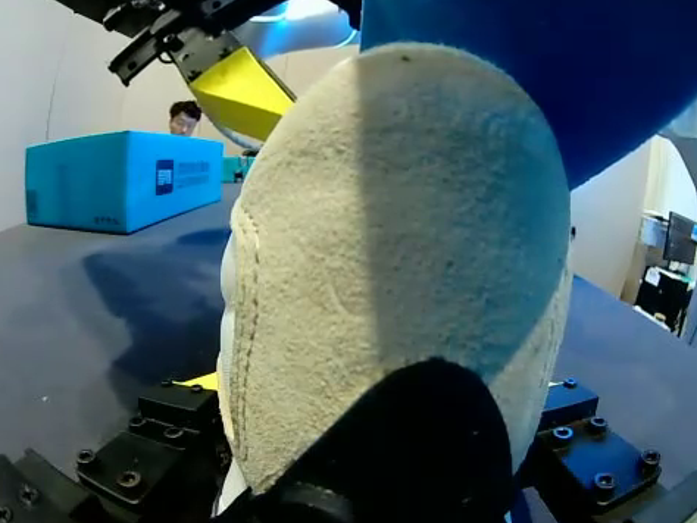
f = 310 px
point <144, 360> z-depth ... 137 mm
point <622, 184> z-depth ... 1754 mm
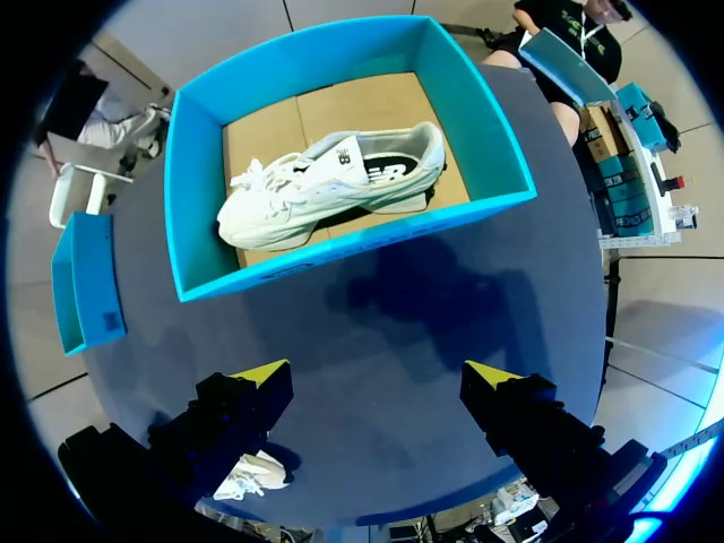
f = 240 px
point <346, 457> z-depth ... 338 mm
point <559, 269> z-depth ... 336 mm
